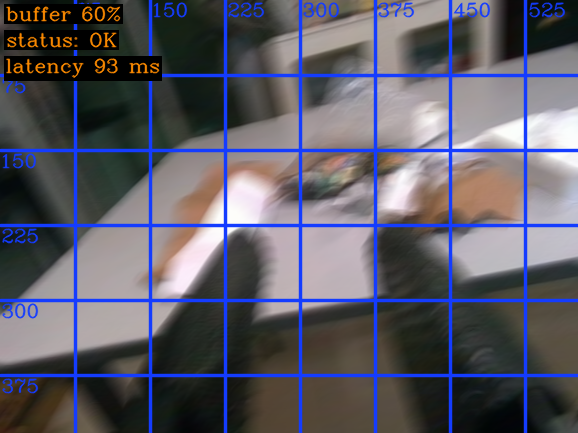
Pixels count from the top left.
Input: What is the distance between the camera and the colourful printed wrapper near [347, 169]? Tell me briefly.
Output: Depth: 37.8cm.
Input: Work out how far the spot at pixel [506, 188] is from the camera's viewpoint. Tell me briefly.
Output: The camera is 28.6cm from the spot at pixel [506, 188].
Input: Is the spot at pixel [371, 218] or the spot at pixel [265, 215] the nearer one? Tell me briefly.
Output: The spot at pixel [371, 218], I think.
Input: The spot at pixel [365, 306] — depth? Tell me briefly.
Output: Maybe 23.7cm.
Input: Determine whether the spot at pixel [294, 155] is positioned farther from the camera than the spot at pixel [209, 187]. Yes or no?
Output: Yes
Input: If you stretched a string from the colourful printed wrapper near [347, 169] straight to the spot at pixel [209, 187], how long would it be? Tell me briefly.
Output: Estimated: 18.3cm.
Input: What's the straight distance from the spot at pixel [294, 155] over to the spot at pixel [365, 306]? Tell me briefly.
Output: Best guess: 36.8cm.
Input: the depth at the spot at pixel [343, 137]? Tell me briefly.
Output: Around 37.6cm.
